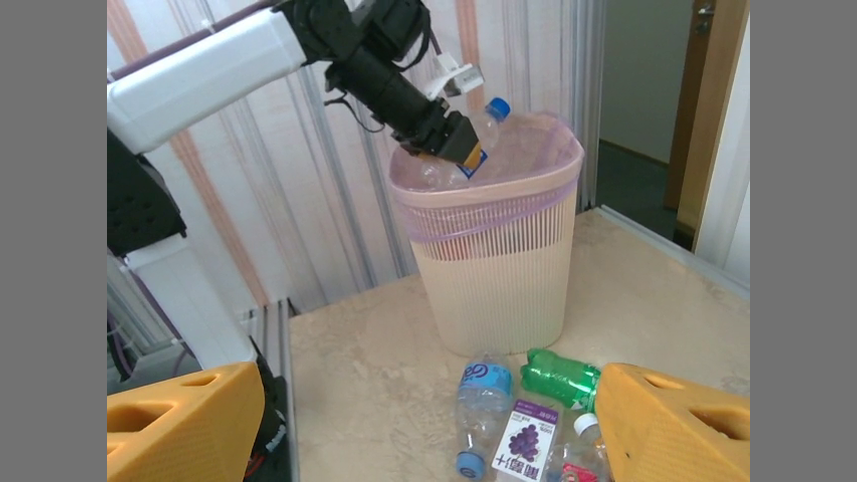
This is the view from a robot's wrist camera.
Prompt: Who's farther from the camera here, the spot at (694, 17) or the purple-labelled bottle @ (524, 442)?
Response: The spot at (694, 17)

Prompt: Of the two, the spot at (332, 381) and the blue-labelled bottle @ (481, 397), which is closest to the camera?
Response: The blue-labelled bottle @ (481, 397)

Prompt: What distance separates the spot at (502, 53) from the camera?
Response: 75.0 cm

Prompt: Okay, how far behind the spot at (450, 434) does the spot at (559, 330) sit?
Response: 8.4 cm

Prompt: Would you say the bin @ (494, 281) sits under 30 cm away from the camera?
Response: No

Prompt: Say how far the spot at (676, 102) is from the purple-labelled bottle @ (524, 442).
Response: 265.7 cm

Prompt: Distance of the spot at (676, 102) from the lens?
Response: 241.9 cm

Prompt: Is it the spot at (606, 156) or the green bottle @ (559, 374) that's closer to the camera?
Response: The green bottle @ (559, 374)

